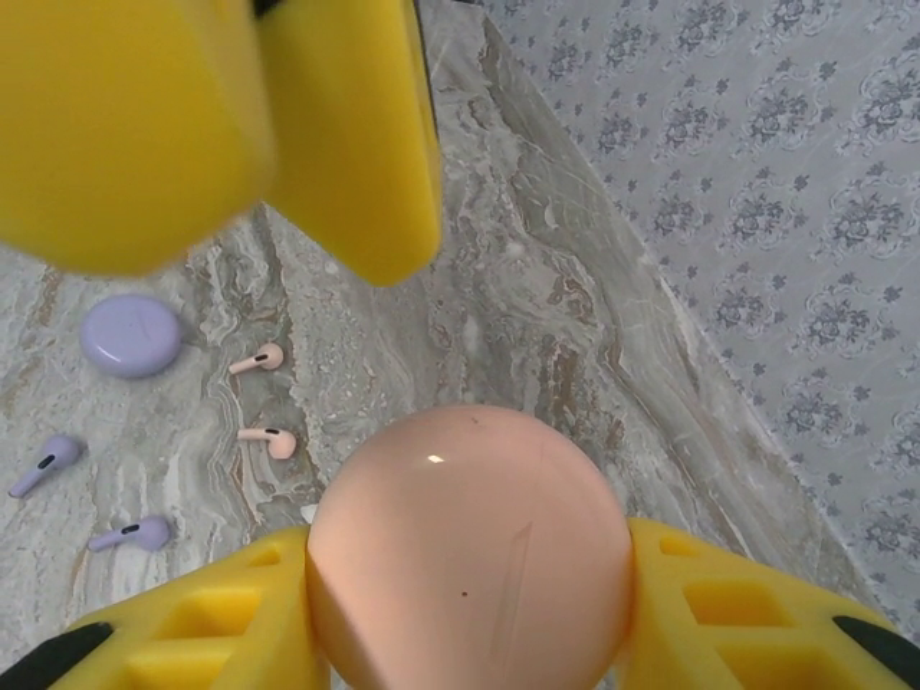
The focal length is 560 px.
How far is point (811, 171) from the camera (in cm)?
46.9
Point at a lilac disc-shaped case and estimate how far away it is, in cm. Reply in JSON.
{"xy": [130, 334], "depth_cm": 30.6}
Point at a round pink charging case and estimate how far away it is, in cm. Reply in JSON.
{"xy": [467, 546], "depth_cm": 7.5}
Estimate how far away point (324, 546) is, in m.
0.078
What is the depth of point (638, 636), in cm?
6.1
